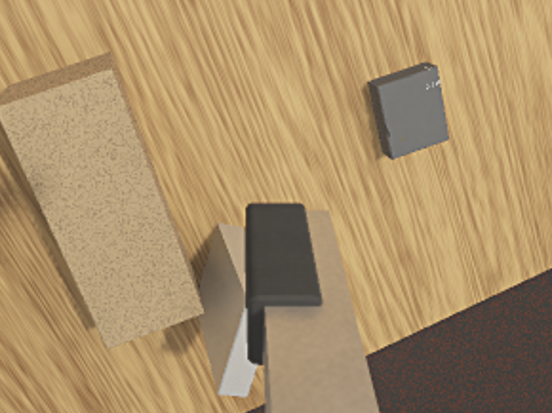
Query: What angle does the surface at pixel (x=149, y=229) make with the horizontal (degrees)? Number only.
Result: 0
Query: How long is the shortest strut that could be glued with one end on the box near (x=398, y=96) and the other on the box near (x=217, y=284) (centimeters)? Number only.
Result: 10.9
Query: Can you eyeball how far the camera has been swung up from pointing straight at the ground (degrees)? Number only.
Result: 29
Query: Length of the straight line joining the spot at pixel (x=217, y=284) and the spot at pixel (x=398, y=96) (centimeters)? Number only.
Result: 16.6
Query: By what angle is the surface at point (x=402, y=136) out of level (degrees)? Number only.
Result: 0
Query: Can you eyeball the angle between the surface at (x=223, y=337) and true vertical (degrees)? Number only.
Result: 1
